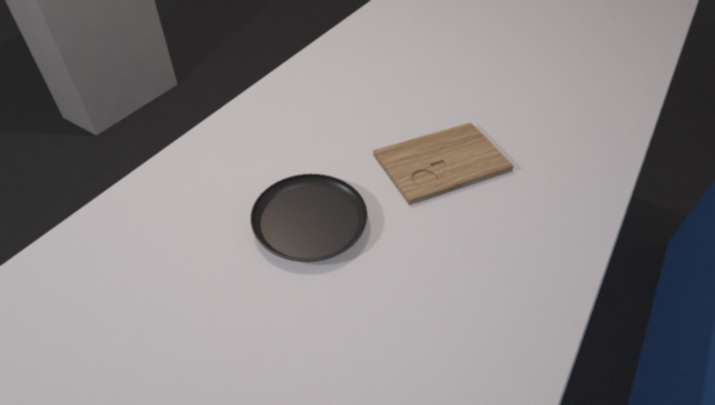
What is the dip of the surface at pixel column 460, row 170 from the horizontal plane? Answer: about 0°
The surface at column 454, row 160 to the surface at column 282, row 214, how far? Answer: about 24.2 centimetres
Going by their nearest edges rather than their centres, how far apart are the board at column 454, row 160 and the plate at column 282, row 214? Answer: about 5.5 centimetres
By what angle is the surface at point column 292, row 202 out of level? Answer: about 0°
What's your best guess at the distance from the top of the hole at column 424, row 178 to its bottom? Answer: about 0.3 centimetres
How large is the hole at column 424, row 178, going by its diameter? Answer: about 3.5 centimetres
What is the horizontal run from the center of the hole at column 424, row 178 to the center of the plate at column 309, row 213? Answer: about 16.1 centimetres
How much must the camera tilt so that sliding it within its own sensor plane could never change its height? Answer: about 44°
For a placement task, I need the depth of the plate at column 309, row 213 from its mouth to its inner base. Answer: about 1.1 centimetres
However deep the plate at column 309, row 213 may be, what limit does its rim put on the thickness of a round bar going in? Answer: about 13.7 centimetres
